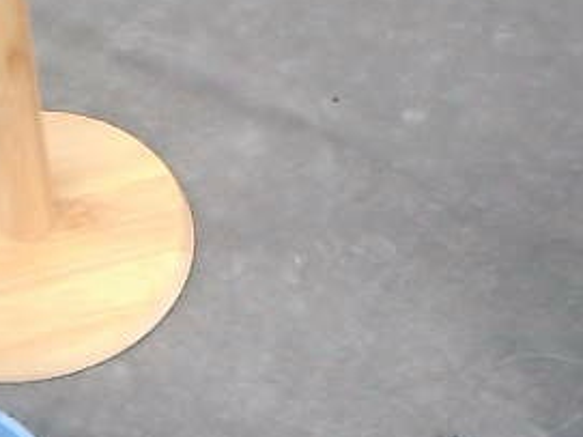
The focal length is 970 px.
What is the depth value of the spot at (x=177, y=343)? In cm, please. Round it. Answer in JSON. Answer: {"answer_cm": 41}
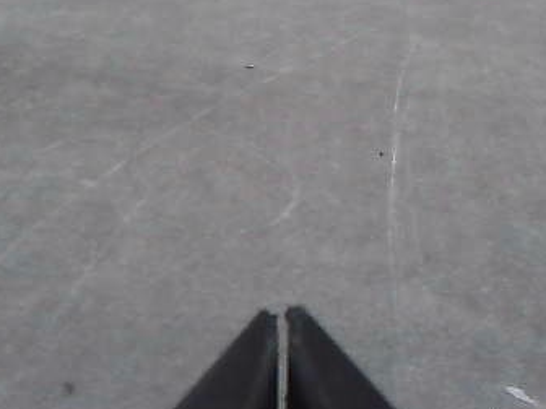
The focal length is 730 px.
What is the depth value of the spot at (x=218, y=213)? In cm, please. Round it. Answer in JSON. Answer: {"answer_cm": 33}
